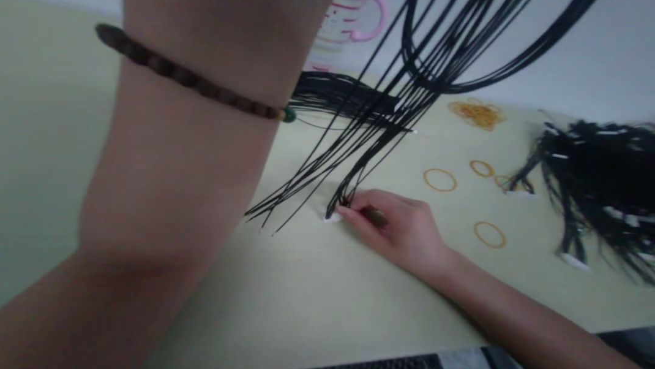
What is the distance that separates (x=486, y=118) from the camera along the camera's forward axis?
459mm

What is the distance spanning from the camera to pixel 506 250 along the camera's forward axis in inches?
9.58

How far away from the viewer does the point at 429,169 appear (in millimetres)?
298

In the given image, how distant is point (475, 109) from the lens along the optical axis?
46.8cm

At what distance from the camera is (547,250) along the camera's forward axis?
256 mm

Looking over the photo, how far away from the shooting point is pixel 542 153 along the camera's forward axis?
0.413 m

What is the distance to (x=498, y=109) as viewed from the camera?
0.514 metres

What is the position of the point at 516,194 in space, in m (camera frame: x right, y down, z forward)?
(0.298, 0.021, 0.314)

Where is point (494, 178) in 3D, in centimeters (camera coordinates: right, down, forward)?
(27.5, -1.4, 32.8)

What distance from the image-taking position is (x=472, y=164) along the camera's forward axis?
336mm

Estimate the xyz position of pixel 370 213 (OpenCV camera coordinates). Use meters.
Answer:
(0.043, 0.040, 0.196)

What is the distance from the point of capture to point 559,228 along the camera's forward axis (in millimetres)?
285
